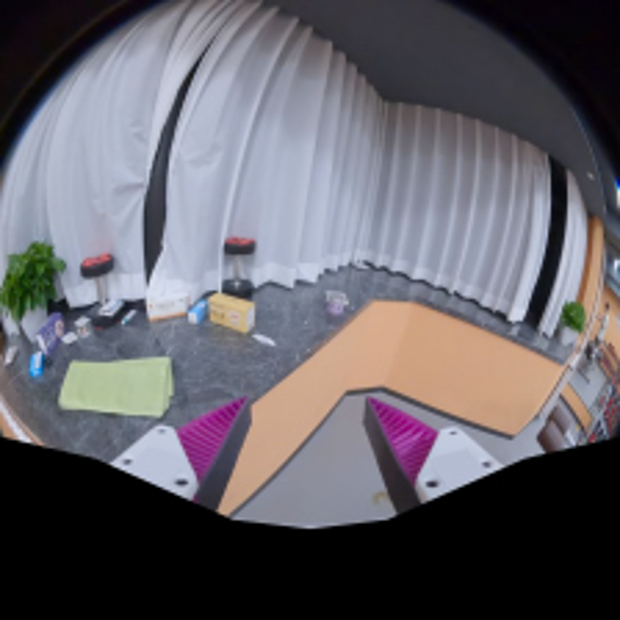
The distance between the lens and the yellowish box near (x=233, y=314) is 2.7 feet.
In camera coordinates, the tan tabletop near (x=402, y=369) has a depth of 5.9 feet.
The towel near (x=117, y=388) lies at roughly 1.5 feet from the camera.
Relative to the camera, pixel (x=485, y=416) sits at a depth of 5.0 feet.
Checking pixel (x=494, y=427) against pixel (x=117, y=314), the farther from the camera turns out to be pixel (x=494, y=427).
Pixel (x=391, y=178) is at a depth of 5.5 feet.
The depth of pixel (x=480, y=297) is 5.5 feet.
